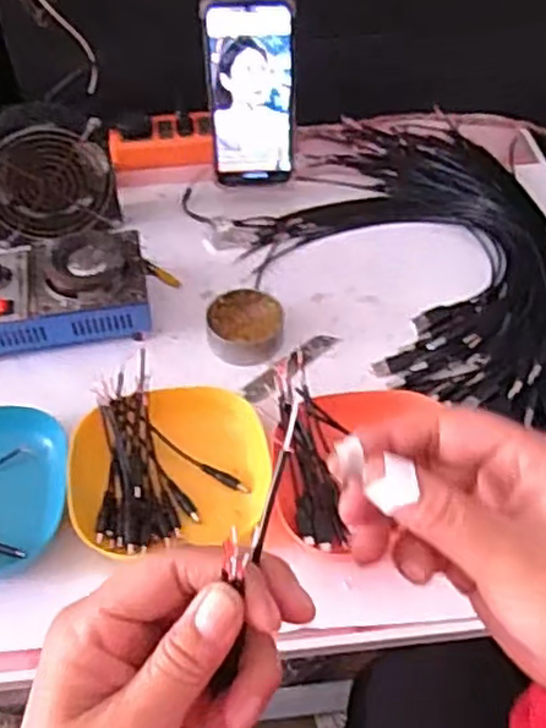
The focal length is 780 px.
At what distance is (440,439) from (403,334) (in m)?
0.369

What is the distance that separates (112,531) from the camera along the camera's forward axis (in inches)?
20.83

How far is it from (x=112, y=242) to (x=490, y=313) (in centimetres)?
32.1

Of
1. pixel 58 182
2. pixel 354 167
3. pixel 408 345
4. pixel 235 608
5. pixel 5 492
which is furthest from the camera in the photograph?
pixel 354 167

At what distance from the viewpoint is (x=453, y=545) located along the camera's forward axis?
0.265m

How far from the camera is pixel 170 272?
0.728 m

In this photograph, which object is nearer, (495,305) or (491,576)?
(491,576)

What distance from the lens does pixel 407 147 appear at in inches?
31.89

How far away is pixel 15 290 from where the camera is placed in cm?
65.6

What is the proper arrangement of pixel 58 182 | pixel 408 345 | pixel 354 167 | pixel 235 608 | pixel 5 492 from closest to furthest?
1. pixel 235 608
2. pixel 5 492
3. pixel 408 345
4. pixel 58 182
5. pixel 354 167

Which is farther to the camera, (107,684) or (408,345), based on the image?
(408,345)

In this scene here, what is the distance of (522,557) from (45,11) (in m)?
0.703

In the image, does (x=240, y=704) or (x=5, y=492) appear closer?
(x=240, y=704)

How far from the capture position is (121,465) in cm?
55.9

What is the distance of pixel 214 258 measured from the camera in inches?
29.17

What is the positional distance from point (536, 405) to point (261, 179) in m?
0.361

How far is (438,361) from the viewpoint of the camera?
631 millimetres

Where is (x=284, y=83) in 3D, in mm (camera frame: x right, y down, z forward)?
(10, -249, 724)

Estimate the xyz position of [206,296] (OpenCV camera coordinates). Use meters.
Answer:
(-0.059, -0.059, 0.705)

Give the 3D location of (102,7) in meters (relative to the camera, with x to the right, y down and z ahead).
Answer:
(-0.161, -0.335, 0.773)

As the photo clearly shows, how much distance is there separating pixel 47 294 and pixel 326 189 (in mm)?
300

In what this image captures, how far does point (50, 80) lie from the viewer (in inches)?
31.93

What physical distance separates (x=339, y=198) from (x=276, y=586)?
1.892ft
